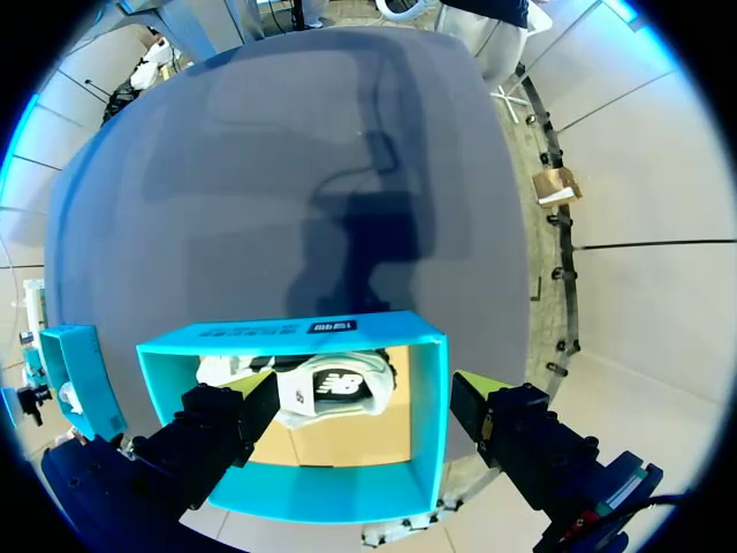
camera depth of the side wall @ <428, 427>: 10.4 inches
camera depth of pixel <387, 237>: 13.9 inches
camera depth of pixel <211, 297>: 13.3 inches
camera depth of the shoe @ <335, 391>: 11.9 inches
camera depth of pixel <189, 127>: 12.5 inches
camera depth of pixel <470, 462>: 48.5 inches
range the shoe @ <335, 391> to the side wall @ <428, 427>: 5.2 inches
